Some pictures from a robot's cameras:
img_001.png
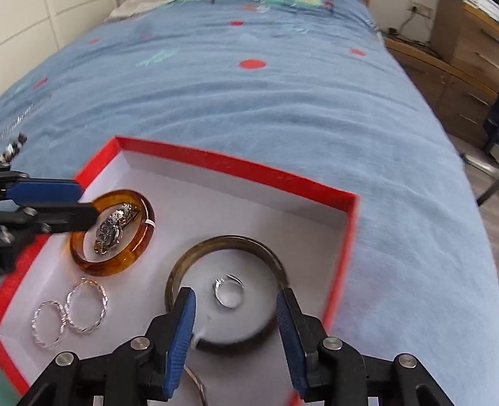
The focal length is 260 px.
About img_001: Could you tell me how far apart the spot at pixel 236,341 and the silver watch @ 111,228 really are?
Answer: 4.8 in
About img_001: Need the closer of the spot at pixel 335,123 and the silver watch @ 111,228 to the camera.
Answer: the silver watch @ 111,228
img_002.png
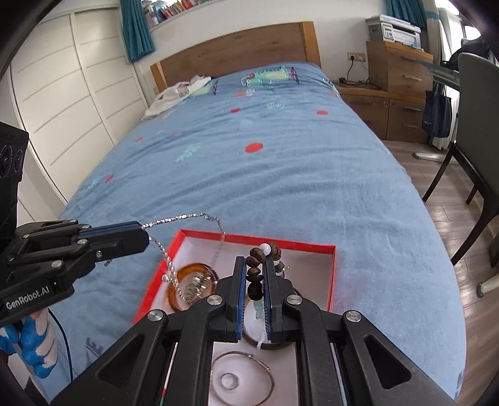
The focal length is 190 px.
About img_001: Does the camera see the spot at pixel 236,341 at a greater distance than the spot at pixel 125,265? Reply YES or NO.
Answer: NO
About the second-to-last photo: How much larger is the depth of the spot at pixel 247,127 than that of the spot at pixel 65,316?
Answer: 4.5 in
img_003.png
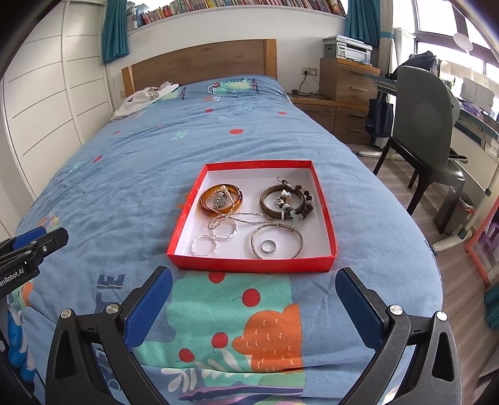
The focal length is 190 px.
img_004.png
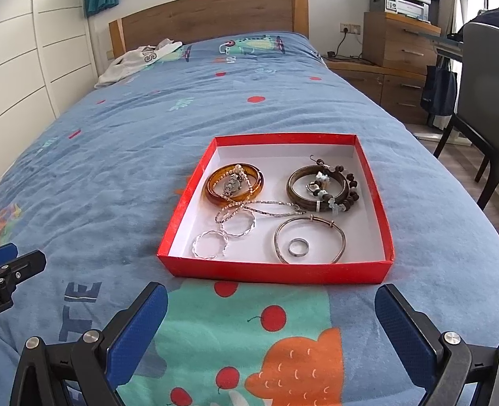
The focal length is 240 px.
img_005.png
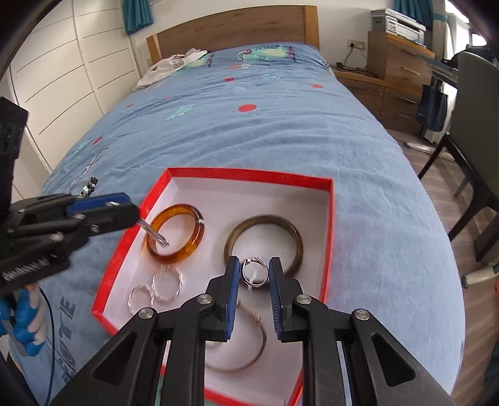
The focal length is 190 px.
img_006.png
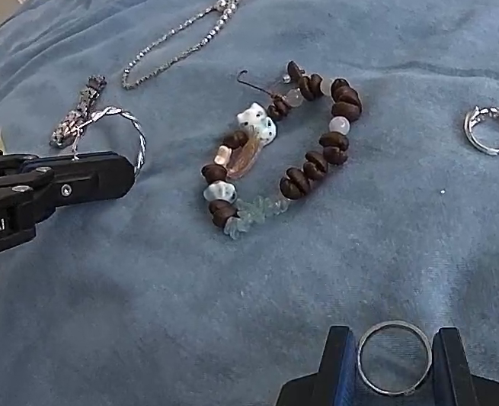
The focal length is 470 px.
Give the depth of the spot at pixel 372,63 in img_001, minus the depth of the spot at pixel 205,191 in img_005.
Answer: 8.6 in
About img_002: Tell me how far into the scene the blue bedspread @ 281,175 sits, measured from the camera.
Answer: 12.9 in
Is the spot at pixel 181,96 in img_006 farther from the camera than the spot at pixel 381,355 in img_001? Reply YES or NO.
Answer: YES
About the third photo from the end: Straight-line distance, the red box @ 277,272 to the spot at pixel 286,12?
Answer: 73.6 in
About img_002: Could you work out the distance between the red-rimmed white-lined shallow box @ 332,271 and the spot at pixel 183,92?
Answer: 58.7 in
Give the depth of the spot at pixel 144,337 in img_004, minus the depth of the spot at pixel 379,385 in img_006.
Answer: -1.3 in
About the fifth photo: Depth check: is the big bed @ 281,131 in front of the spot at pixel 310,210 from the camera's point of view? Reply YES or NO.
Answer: NO
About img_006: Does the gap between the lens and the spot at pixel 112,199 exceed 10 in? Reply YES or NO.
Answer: NO
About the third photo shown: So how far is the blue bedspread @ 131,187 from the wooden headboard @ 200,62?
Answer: 65.3 in
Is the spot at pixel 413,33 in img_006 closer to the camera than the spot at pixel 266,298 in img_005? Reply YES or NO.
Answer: NO
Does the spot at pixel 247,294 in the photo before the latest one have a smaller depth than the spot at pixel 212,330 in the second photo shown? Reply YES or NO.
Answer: NO
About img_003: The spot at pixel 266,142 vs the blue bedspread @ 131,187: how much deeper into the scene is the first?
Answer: 4.3 in
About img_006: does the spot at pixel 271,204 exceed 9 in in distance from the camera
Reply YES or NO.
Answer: NO
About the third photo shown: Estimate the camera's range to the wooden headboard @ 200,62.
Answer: 52.4 in
